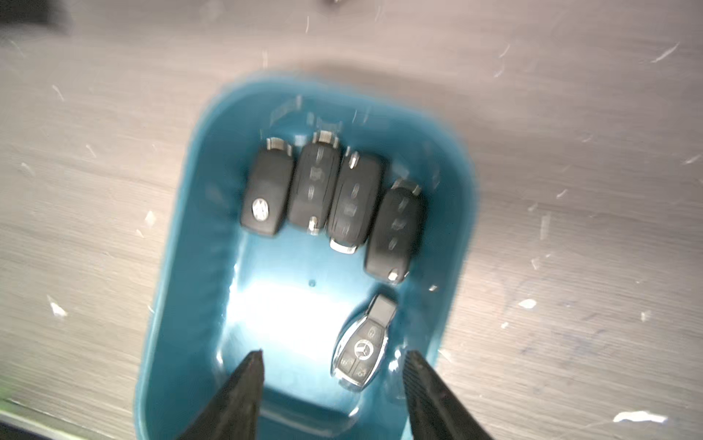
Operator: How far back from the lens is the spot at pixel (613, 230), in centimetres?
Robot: approx. 18.0 centimetres
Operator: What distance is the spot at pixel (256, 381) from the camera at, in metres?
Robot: approx. 0.083 metres
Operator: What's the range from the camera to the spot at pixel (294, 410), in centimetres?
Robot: approx. 20.9 centimetres
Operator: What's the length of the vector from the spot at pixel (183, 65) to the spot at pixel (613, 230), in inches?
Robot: approx. 14.4 inches
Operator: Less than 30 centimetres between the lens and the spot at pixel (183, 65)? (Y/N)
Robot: Y
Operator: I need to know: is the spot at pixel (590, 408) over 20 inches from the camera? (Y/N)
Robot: N
